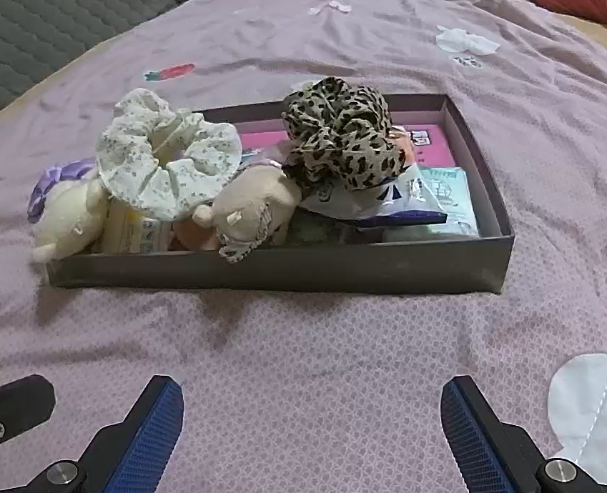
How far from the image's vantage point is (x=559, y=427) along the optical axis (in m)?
0.16

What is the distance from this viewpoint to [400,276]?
232mm

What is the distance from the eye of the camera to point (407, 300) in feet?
0.76

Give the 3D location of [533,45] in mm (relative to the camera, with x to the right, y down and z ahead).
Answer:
(336, -301, 539)

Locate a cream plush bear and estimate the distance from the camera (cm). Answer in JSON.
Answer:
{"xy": [69, 220], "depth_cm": 23.1}

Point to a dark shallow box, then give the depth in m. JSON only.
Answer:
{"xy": [281, 269], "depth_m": 0.238}

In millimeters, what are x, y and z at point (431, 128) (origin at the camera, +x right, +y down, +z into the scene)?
(118, -110, 388)

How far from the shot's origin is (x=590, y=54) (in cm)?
49.1

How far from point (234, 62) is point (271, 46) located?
7.7cm

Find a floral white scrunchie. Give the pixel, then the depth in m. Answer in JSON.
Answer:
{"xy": [166, 155], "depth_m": 0.265}

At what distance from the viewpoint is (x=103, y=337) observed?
0.787 ft

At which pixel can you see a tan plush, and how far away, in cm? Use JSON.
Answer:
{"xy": [251, 213], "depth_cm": 21.0}

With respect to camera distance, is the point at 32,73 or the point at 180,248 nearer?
the point at 180,248

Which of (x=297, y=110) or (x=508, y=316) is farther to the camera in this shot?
(x=297, y=110)

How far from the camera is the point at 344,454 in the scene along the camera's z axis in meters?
0.18

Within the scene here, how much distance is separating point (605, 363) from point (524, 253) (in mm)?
89

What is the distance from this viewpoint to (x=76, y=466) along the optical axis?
0.07m

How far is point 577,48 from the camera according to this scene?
50.3 centimetres

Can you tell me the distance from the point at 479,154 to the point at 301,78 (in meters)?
0.28

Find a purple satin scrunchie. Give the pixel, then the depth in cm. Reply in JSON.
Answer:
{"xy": [56, 176], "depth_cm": 27.8}

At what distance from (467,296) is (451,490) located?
107 millimetres

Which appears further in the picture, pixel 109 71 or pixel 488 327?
pixel 109 71

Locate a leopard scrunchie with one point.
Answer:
[340,134]
